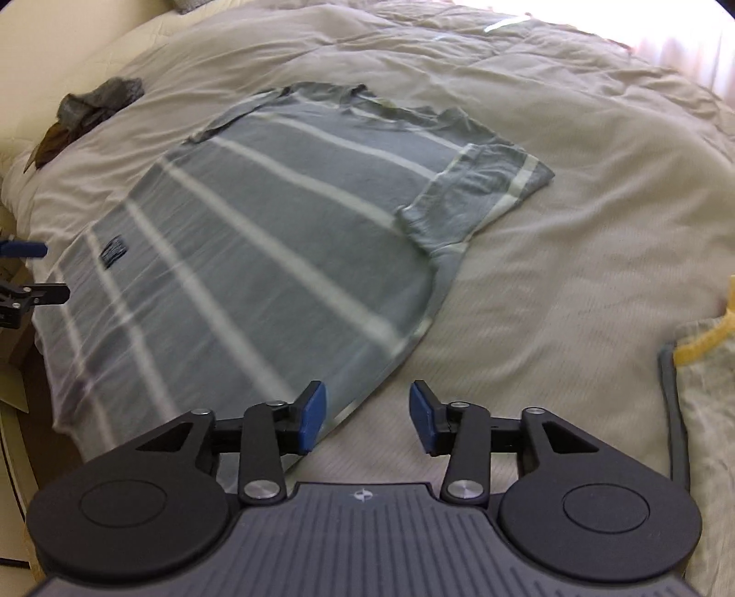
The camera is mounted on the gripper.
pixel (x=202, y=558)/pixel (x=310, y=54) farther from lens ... pixel (x=310, y=54)
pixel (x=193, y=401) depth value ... 9in
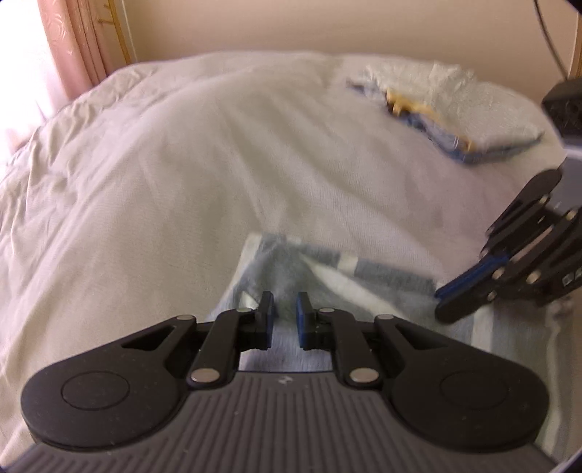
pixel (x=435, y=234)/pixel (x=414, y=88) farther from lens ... pixel (x=414, y=88)
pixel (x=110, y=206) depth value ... 8in
